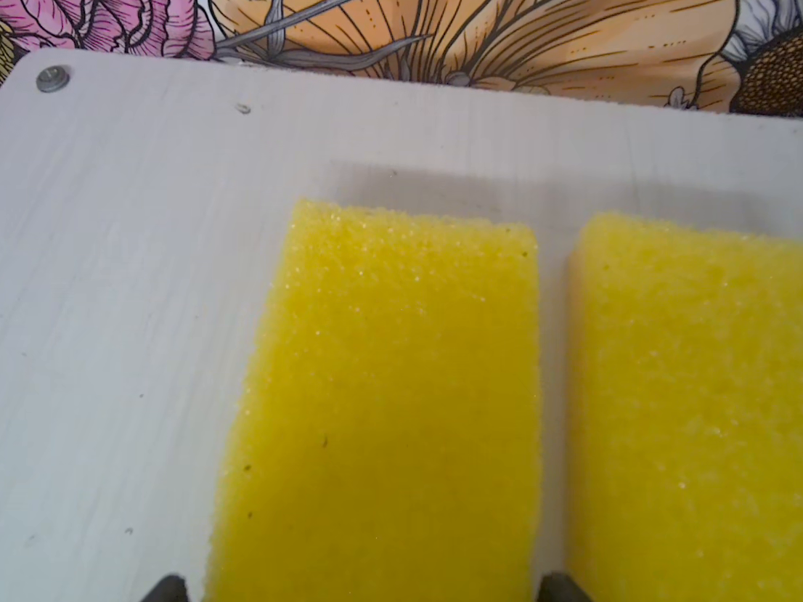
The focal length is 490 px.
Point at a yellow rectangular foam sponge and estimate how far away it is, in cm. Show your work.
Location: (380, 425)
Edge pixels: (223, 466), (542, 467)
Size in the image = √((542 - 223)² + (467 - 466)²) = 319 px
Actual size ≈ 6.8 cm
Distance from the camera = focal length × actual size / size in the image = 490 × 6.8 / 319 = 10.4 cm
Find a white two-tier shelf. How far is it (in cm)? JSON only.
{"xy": [19, 351], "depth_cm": 13.8}
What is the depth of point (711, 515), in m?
0.10
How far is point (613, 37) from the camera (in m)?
0.26
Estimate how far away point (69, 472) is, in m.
0.12
